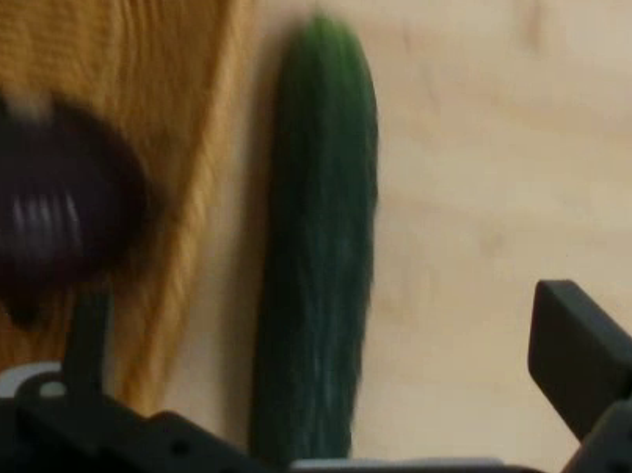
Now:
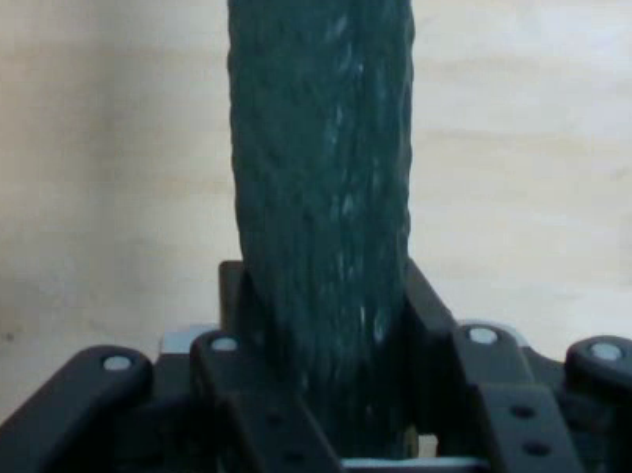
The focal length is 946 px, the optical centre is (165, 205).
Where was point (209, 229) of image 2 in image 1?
[373, 349]
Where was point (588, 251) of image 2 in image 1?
out of view
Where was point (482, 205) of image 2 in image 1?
hidden
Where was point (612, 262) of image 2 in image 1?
out of view
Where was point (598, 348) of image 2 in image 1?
out of view
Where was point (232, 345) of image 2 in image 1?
on the gripper
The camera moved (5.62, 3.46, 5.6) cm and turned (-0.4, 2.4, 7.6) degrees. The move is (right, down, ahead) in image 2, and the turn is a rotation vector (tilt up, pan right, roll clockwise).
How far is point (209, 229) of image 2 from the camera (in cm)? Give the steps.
Match in image 1: (373, 349)
Lens distortion: small
Corrected for the turn = (373, 349) rotated by (0.4, -2.4, -7.6) degrees = (348, 315)
Parallax in x = 348 - 209 = 139 px
Pixels from centre = 348 - 165 = 183 px
Depth = (focal length * move right - pixels from centre * move ahead) / parallax = (946 * 5.62 - 183 * 5.6) / 139 = (5316.52 - 1024.8) / 139 = 4291.72 / 139 = 30.9 cm
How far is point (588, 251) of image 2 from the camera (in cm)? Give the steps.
Match in image 1: out of view, so can't triangulate
Estimated depth ~ 31.2 cm
